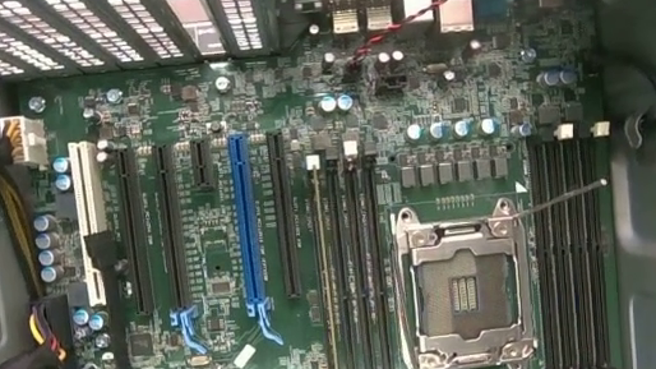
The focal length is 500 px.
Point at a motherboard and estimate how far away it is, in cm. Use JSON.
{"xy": [333, 226], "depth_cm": 27.7}
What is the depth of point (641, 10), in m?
0.245
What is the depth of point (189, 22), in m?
0.218
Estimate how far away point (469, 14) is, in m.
0.250
